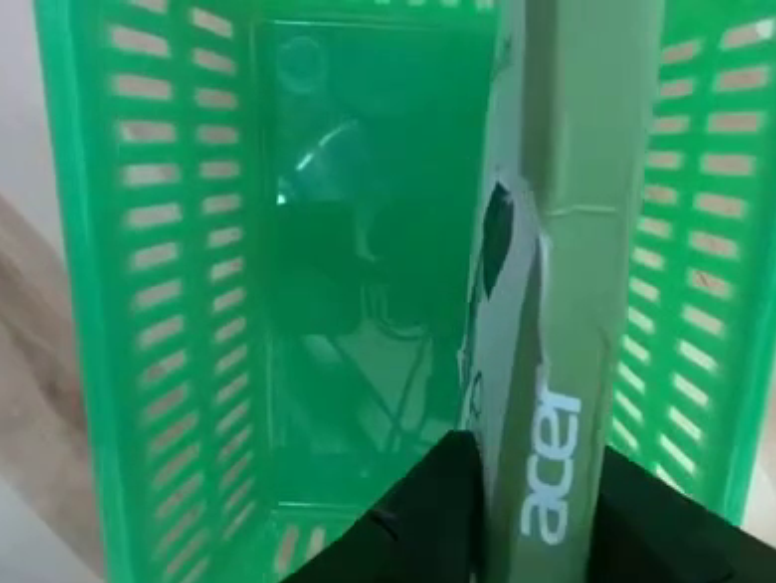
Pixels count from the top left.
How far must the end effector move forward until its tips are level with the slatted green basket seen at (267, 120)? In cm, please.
5.9
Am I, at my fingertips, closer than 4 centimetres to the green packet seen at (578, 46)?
No.
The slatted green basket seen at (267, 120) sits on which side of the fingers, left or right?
left
